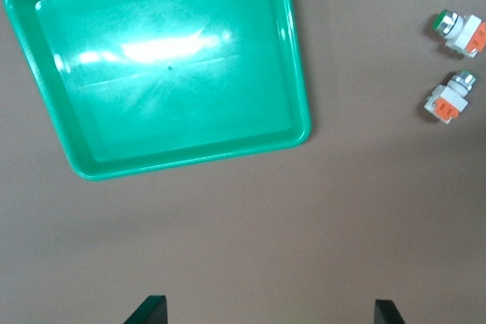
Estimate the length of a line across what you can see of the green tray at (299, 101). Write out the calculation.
True size ~ 33.6 cm
Opposite edges: (36, 81), (297, 37)
Size in pixels = sqrt((297 - 36)**2 + (81 - 37)**2) = 265 px
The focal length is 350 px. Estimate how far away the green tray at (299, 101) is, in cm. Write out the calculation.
Depth = focal length * true size / size in pixels = 350 * 33.6 / 265 = 44.4 cm
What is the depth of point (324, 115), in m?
0.479
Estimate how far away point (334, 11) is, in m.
0.433
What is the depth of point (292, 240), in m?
0.547
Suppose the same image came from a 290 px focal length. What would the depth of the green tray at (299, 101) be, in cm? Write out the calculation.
Depth = focal length * true size / size in pixels = 290 * 33.6 / 265 = 36.8 cm
